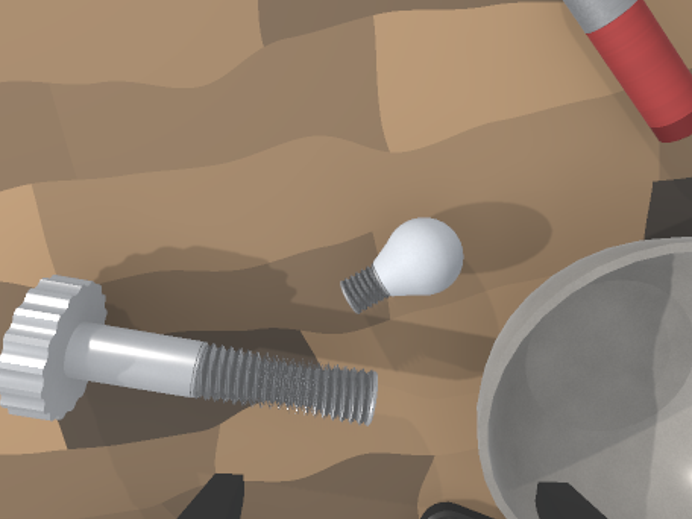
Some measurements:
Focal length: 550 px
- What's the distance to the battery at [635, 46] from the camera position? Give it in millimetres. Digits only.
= 167
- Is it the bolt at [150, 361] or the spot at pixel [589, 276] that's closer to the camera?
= spot at pixel [589, 276]
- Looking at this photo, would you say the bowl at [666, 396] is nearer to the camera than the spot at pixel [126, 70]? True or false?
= False.
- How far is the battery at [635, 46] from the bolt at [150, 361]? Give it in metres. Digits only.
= 0.186
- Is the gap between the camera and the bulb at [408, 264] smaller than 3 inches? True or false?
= False.
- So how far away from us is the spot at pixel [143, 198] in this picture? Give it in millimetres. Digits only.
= 200
